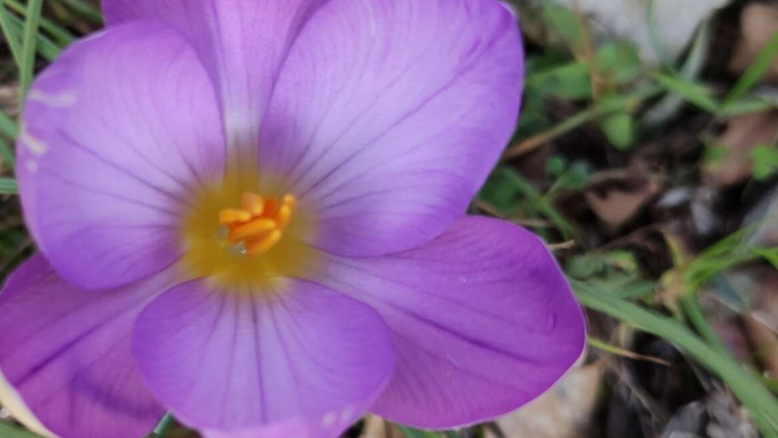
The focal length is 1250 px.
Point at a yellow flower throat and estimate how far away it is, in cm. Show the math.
Position in the image: (247, 233)
Endpoints: (183, 224), (315, 251)
Size in pixels = sqrt((315 - 183)^2 + (251 - 224)^2) = 135 px
Actual size ≈ 1.3 cm
Distance from the camera = focal length * actual size / size in pixels = 1250 * 1.3 / 135 = 12.0 cm
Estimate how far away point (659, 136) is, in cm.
16.7
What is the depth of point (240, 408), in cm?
10.0
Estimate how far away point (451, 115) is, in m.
0.107
